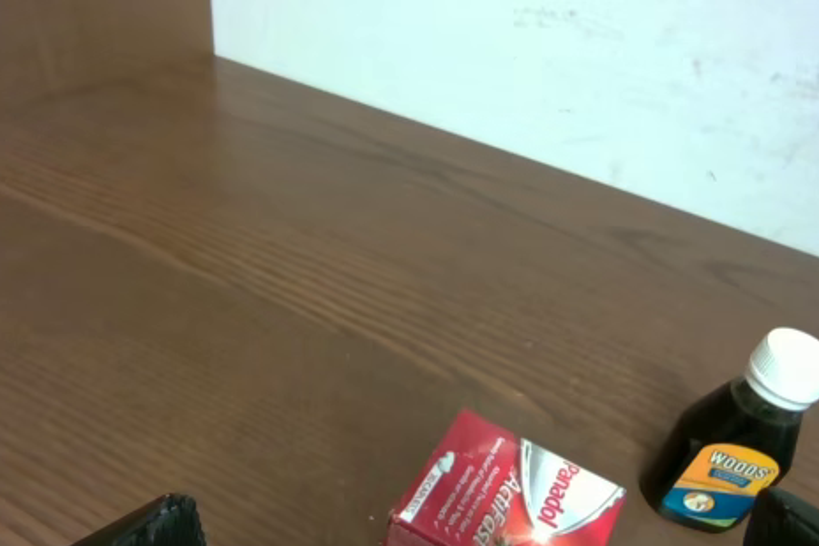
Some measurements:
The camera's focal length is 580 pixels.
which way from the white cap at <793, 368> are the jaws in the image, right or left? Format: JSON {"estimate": "left"}
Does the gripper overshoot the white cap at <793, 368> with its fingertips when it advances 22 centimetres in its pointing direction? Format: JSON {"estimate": true}
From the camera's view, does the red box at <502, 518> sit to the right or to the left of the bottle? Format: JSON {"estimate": "left"}
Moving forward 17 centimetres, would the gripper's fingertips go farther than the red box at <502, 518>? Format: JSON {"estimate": true}
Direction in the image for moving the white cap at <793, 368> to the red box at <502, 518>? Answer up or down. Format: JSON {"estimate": "down"}
